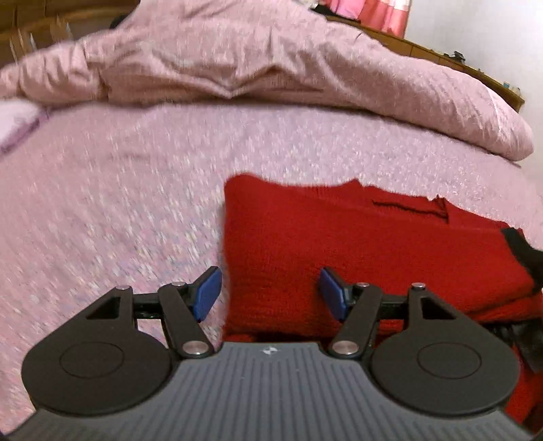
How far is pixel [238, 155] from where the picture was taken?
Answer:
Roughly 356 mm.
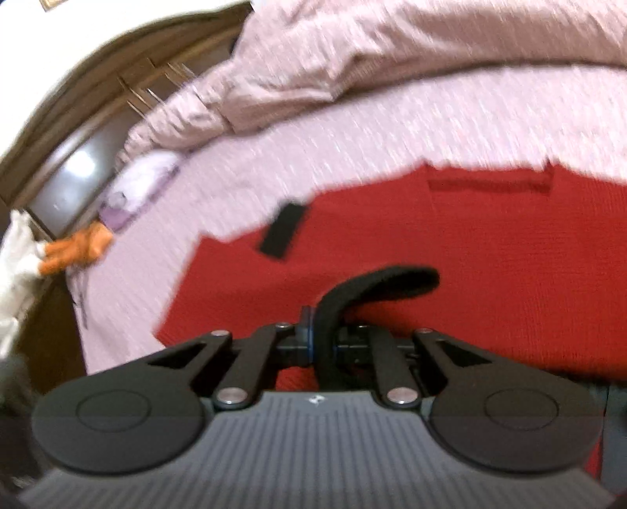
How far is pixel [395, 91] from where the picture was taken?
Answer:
Roughly 485 mm.
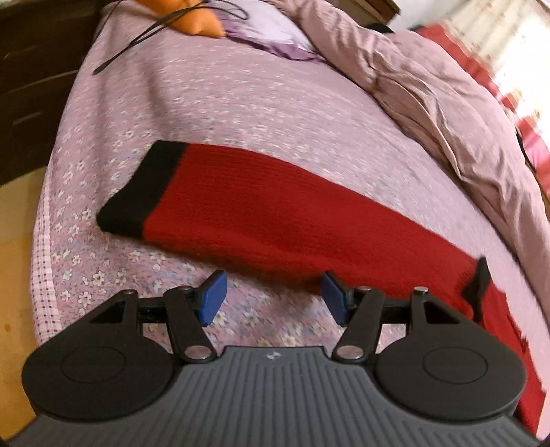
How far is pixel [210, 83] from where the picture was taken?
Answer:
Roughly 304 mm.
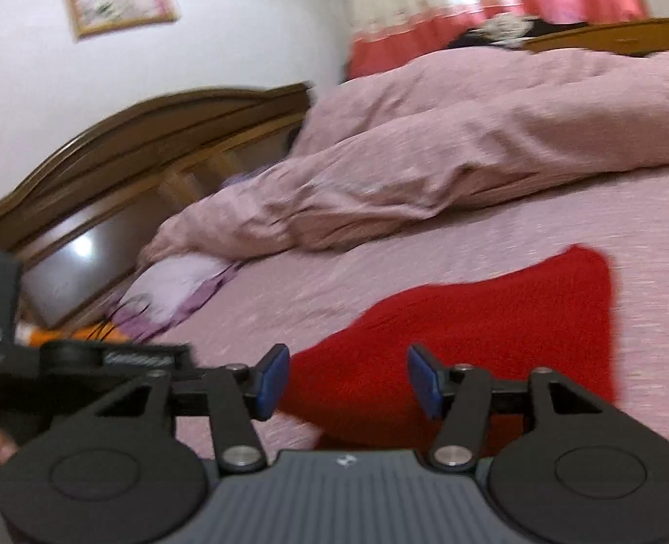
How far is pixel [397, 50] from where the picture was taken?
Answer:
Roughly 2294 mm.
